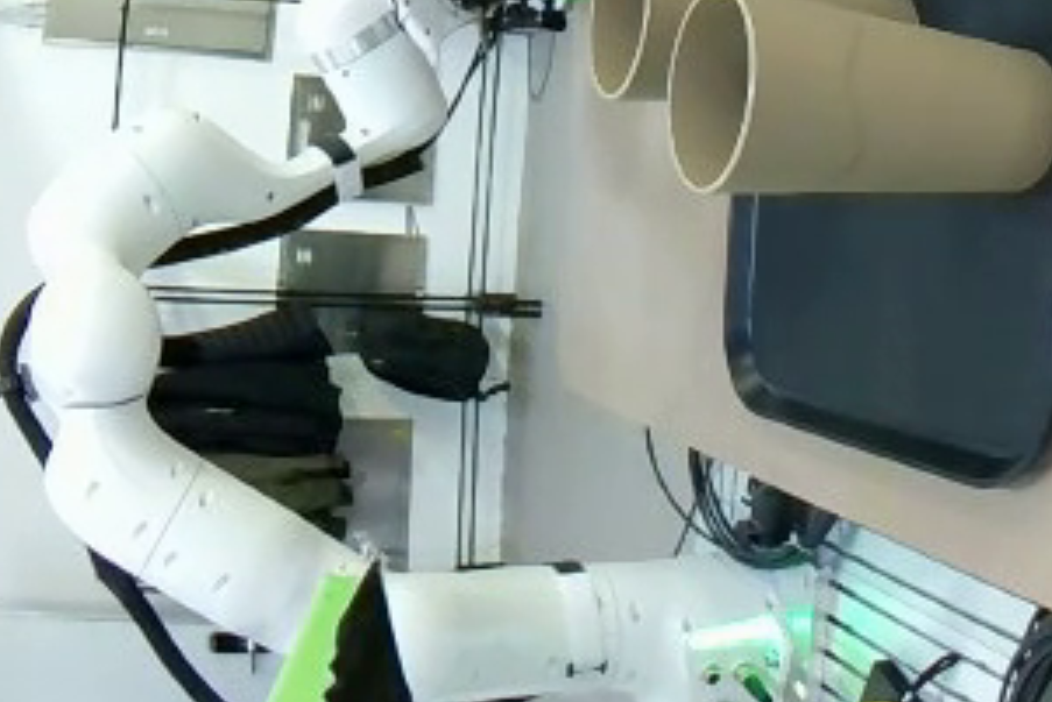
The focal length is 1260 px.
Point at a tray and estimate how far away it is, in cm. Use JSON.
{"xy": [899, 326], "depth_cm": 65.8}
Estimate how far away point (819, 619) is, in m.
1.004
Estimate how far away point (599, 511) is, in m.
3.656
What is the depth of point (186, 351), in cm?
384.3
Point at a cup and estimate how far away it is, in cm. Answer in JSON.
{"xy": [798, 99], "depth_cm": 47.9}
